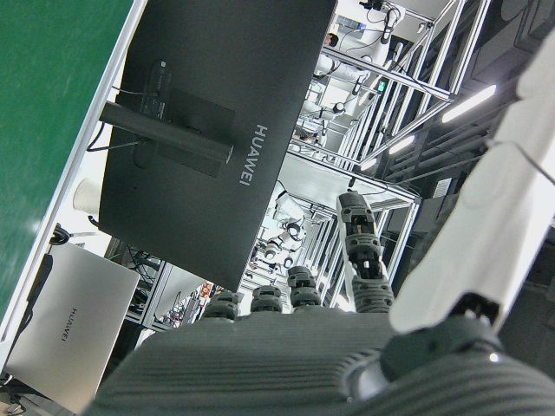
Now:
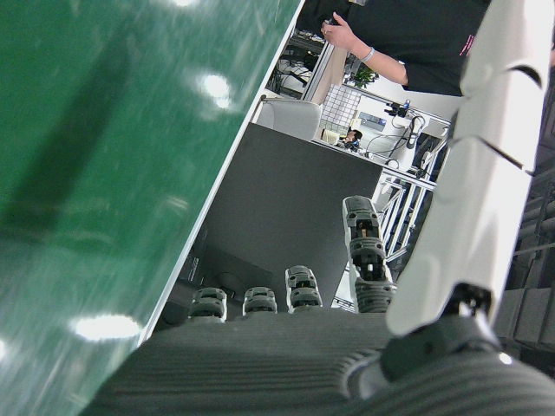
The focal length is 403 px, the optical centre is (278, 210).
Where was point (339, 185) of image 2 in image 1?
[296, 19]
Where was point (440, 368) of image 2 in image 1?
on the gripper
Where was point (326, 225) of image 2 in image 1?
[284, 61]
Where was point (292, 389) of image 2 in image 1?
on the gripper
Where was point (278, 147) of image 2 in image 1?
out of view
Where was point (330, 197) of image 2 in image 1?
[288, 32]
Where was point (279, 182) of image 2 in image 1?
[238, 19]
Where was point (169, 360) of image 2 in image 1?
on the gripper
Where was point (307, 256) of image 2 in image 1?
[267, 92]
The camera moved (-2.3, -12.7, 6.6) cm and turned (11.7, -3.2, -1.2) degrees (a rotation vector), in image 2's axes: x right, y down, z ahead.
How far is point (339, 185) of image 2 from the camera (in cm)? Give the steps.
Same point in image 1: (296, 19)
Lens distortion: small
Without the rotation = (296, 19) rotated by (-11.7, 3.2, 1.2) degrees = (320, 112)
Disparity in y = 112 - 185 = -73 px
Pixels from centre = 112 - 210 = -98 px
Depth = (focal length × move down - pixels from centre × move ahead) / disparity = (403 × (-12.7) - (-98) × 6.6) / (-73) = (-5118.1 - (-646.8)) / (-73) = -4471.3 / (-73) = 61.3 cm
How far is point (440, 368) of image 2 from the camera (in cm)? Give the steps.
Same point in image 1: it moves with the camera, so can't triangulate
Depth ≈ 6.8 cm
